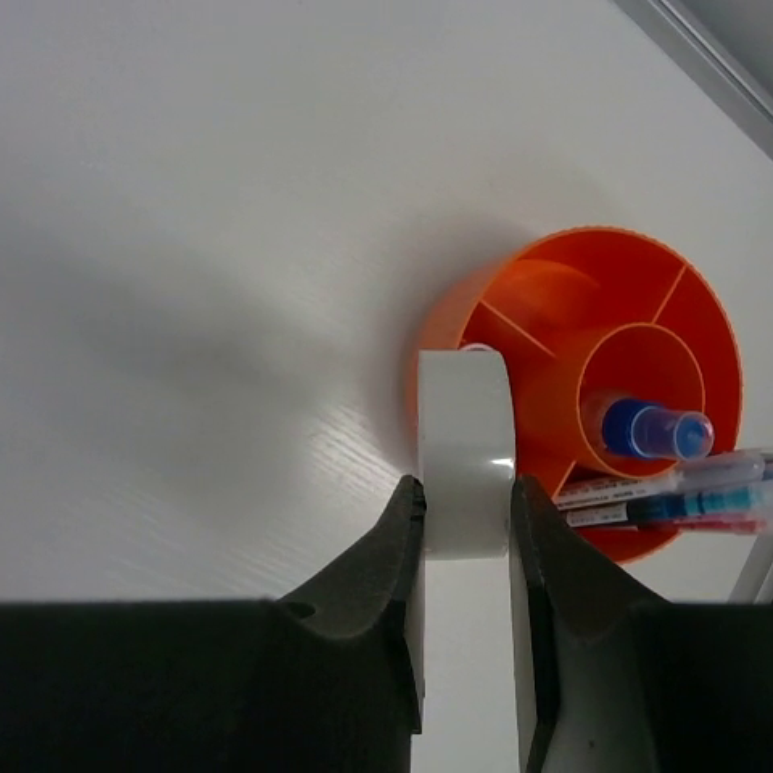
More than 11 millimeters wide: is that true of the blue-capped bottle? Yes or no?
yes
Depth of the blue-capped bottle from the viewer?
approx. 235 millimeters
